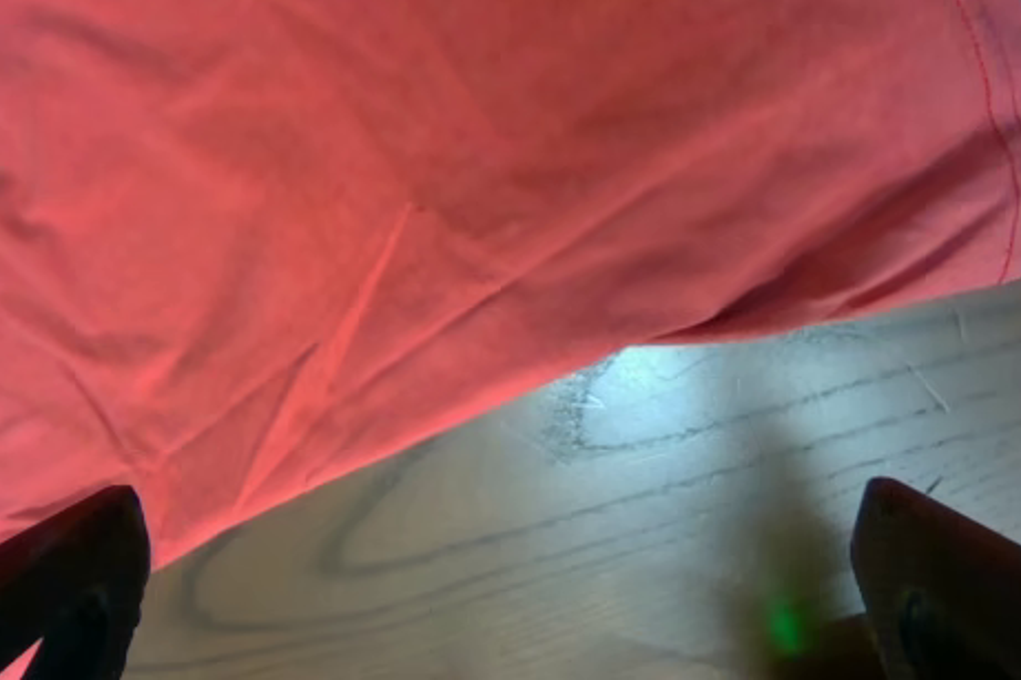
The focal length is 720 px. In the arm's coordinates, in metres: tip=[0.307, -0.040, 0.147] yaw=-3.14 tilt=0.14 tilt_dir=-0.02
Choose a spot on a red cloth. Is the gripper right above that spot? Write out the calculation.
Red cloth: pixel (275, 158)
Going straight down, the gripper lands at: (566, 188)
Error right in the picture ≈ -0.102 m
Error up in the picture ≈ 0.005 m
Picture right, in the arm's axes = (cos(yaw), sin(yaw)) = (cos(-3.14), sin(-3.14)) = (-1.000, -0.002)
Picture up, in the arm's axes = (-sin(yaw), cos(yaw)) = (0.002, -1.000)
Move = error right × picture right + error up × picture up = -0.102 × (-1.000, -0.002) + 0.005 × (0.002, -1.000) = (0.102, -0.005) m
Target = tip + move = (0.307, -0.040) + (0.102, -0.005) = (0.409, -0.045) m
Length of the move = √(0.102² + (-0.005)²) = 0.102 m
Lined up (within 0.02 m)? 0.102 ≥ 0.02, so no
